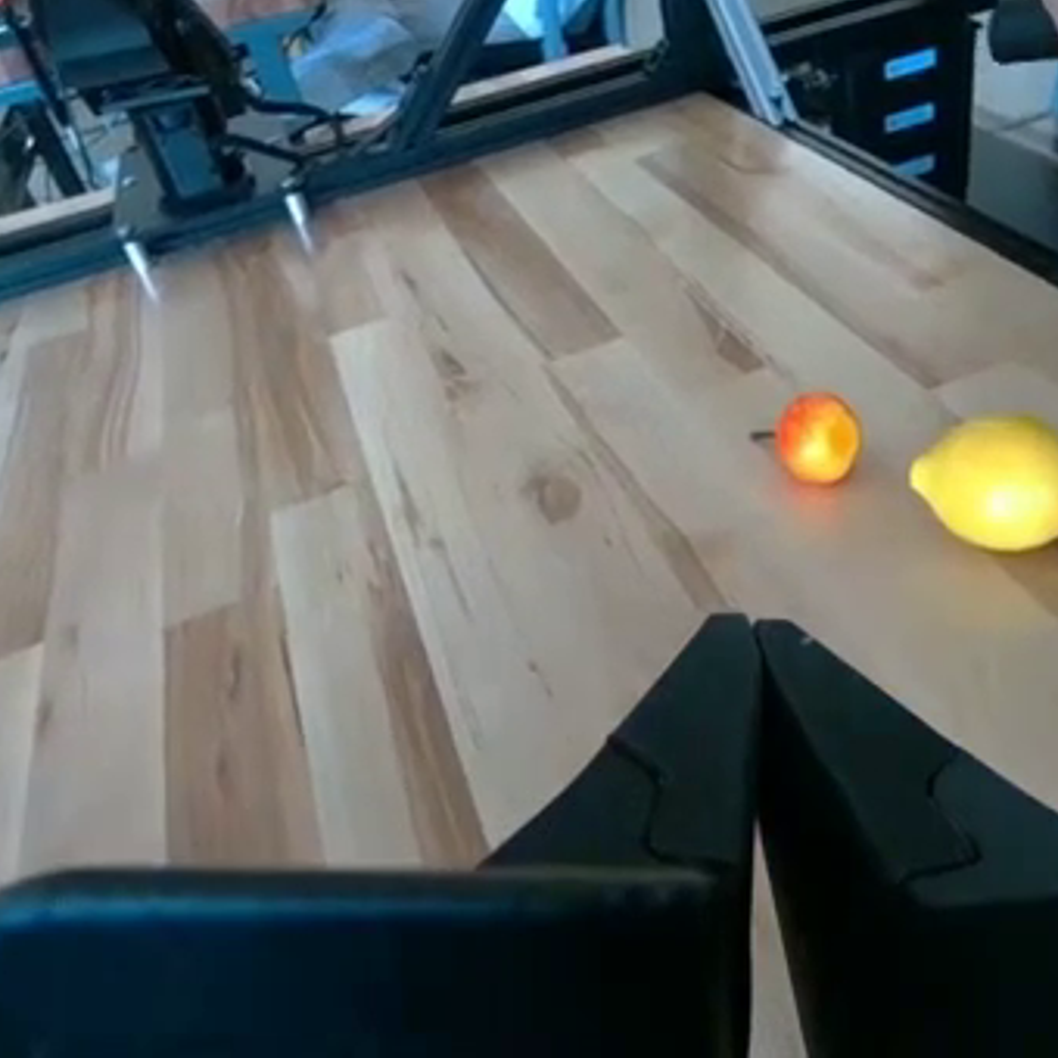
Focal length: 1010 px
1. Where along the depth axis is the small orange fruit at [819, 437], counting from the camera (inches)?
Its depth is about 14.5 inches.
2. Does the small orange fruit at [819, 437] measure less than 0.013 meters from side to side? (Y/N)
N
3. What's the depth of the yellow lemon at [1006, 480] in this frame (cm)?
Maybe 31.7 centimeters.
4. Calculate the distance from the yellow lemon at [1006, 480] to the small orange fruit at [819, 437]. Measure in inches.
About 2.9 inches.
